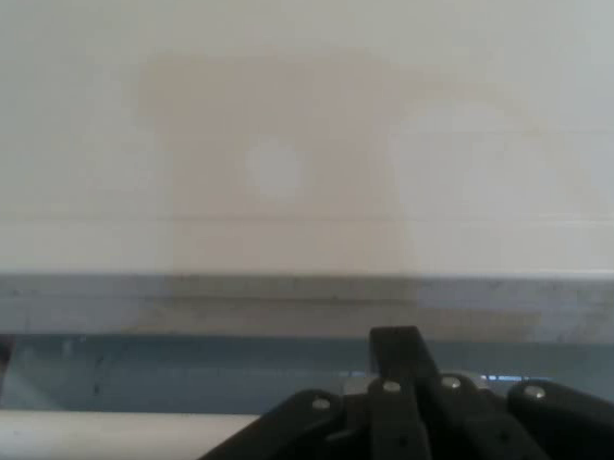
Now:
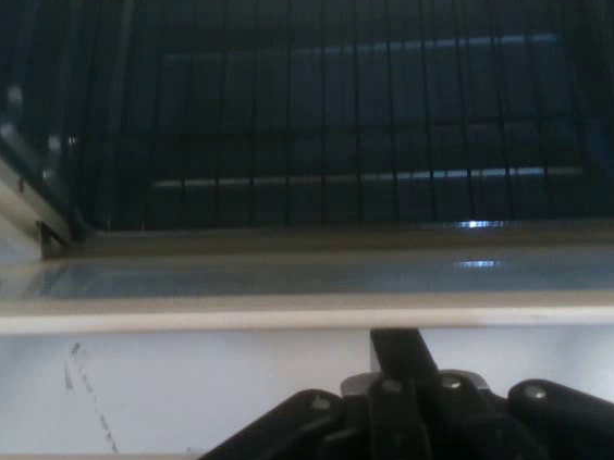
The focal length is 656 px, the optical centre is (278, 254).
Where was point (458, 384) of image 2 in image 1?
on the gripper
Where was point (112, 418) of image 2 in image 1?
out of view
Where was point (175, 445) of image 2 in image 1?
out of view
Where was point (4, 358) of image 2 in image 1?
out of view
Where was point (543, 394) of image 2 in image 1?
on the gripper
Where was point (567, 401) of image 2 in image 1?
on the gripper
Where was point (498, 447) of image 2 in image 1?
on the gripper
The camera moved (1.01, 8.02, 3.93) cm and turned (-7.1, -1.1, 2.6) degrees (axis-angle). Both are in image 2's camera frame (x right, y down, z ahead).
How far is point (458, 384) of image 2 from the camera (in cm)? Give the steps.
In image 1: it moves with the camera, so can't triangulate
Depth by eye ≈ 13.7 cm
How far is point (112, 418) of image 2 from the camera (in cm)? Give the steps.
In image 1: out of view, so can't triangulate
Depth by eye ≈ 42.4 cm
